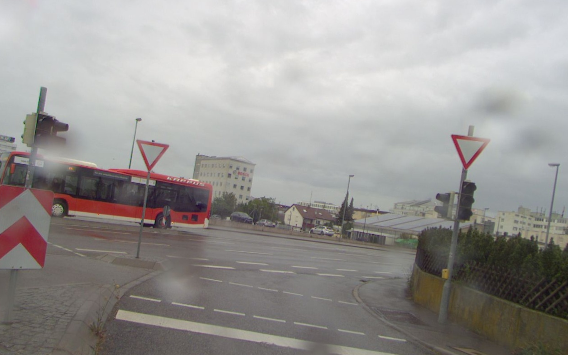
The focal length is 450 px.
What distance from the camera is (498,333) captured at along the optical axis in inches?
334

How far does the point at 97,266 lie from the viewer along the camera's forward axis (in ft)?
31.5

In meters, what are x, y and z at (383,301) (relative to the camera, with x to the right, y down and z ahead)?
(2.75, 3.32, 12.35)

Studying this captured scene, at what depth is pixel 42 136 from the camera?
795 centimetres

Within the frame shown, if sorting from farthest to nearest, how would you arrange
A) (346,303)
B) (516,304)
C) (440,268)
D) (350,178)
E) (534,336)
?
(350,178) → (440,268) → (346,303) → (516,304) → (534,336)

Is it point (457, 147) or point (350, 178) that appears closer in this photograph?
point (457, 147)

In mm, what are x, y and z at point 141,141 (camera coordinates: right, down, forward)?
(-3591, -868, 11121)

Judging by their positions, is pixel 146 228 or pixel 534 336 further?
pixel 146 228

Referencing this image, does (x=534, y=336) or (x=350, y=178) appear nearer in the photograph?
(x=534, y=336)

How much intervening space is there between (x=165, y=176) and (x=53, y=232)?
74.4ft

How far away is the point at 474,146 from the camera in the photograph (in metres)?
10.1

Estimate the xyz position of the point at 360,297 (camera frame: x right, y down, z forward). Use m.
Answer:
(2.12, 3.23, 12.44)

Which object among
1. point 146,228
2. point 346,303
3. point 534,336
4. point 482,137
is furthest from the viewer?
point 146,228

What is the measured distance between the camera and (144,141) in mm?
11133

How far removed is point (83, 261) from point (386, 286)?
10.8 meters

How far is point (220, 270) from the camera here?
514 inches

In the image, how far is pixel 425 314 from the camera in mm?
11354

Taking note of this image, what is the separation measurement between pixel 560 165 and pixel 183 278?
96.6 ft

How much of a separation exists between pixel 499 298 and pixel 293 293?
4523mm

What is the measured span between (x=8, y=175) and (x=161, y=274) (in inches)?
587

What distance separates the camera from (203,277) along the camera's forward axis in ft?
36.0

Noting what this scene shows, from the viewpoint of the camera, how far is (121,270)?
10.3m

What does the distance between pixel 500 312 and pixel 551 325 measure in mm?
1168
